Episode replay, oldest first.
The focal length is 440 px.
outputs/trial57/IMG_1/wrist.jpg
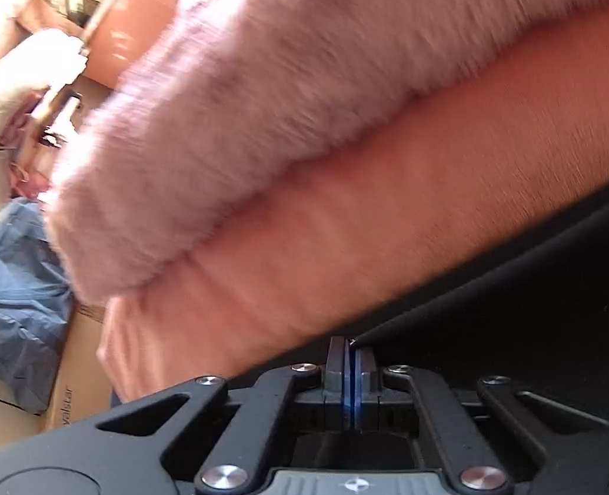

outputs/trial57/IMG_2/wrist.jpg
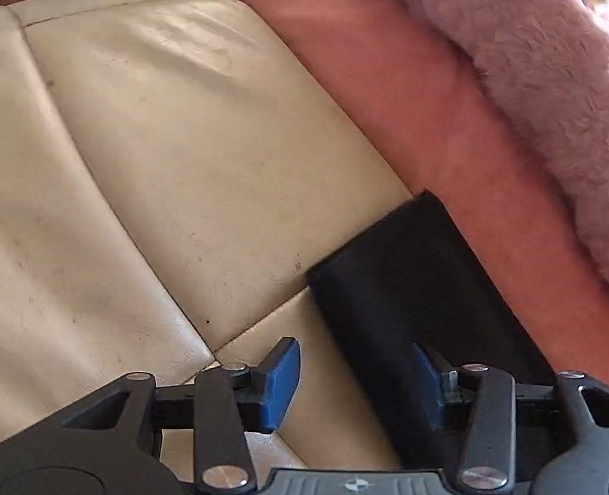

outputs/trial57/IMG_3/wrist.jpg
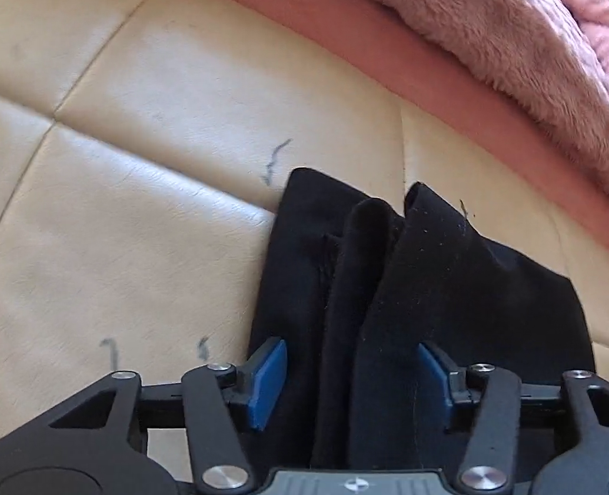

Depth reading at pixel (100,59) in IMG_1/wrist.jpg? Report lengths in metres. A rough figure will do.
1.6 metres
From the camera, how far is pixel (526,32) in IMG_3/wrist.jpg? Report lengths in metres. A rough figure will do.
0.4 metres
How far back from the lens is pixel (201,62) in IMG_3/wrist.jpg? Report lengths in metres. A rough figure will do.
0.2 metres
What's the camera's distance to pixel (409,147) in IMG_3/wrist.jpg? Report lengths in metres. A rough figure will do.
0.3 metres
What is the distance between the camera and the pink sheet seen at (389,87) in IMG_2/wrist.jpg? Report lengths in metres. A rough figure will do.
0.3 metres
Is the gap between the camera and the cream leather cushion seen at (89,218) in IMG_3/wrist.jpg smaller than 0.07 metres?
no
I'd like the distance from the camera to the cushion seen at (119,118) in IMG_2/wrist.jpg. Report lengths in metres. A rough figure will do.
0.2 metres
